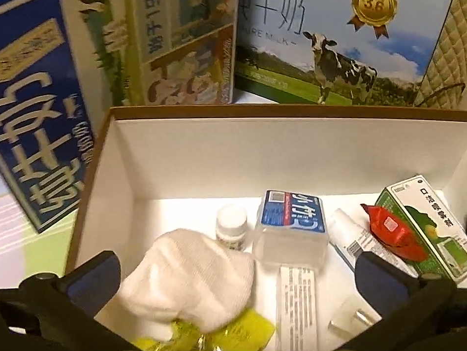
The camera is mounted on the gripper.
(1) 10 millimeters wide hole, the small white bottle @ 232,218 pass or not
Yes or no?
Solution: No
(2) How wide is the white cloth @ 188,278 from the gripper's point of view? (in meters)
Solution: 0.082 meters
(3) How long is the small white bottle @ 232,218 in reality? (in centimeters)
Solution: My estimate is 3.8 centimeters.
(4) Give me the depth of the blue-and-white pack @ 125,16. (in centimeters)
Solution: Roughly 26.3 centimeters from the viewpoint.
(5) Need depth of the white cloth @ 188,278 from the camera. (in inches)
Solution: Estimated at 9.7 inches.
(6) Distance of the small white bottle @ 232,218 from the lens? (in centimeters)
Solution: 29.2 centimeters from the camera.
